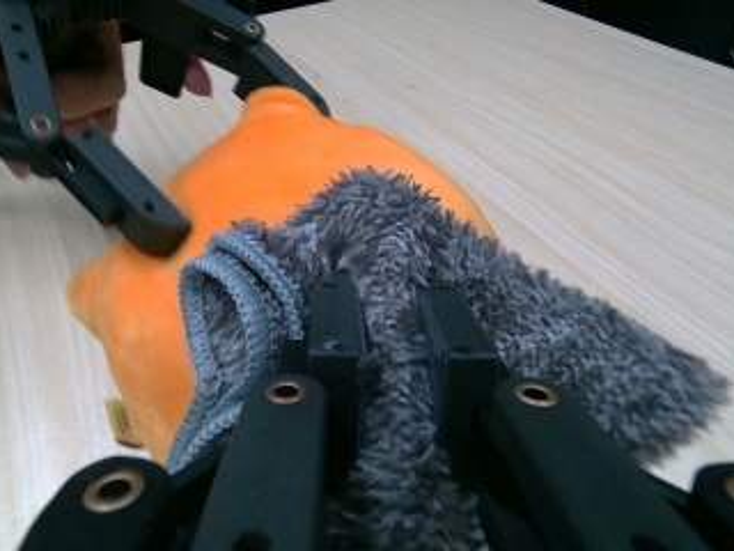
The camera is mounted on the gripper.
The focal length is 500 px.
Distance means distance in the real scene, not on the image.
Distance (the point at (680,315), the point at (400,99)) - 0.249 m.
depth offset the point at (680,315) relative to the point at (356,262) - 0.152 m.
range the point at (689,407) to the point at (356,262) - 0.061 m.
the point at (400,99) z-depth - 0.395 m.
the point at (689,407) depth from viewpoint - 0.087 m.
